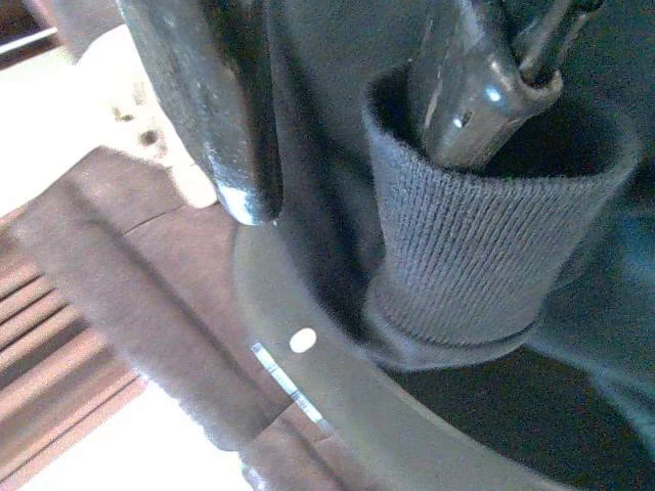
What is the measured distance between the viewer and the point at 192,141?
69 millimetres

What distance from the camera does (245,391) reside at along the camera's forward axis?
878mm

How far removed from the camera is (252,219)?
9.2 centimetres

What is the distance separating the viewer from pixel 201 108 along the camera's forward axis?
62 millimetres

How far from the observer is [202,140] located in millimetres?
67

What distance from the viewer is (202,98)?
0.060 meters

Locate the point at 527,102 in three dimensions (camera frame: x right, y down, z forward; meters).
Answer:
(0.027, -0.019, 0.056)

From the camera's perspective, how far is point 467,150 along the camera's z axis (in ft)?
0.201

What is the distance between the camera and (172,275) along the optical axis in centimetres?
85.9

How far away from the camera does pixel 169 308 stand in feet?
2.795

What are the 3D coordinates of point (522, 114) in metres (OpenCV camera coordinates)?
(0.027, -0.017, 0.057)
